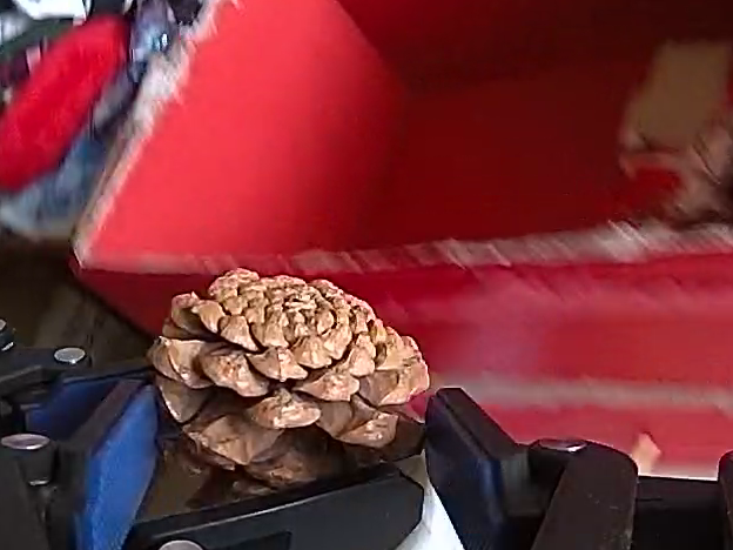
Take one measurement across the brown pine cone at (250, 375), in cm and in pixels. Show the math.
Physical size ≈ 4.0 cm
Edge pixels: (151, 362), (415, 397)
Apparent size = √((415 − 151)² + (397 − 362)²) = 266 px
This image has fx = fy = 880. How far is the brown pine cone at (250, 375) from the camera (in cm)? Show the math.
Depth = focal length × physical size / apparent size = 880 × 4.0 / 266 = 13.2 cm
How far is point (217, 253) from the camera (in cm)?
33.6
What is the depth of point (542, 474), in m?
0.095
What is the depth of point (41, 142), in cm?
67.7
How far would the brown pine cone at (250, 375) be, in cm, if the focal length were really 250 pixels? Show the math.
Depth = focal length × physical size / apparent size = 250 × 4.0 / 266 = 3.8 cm
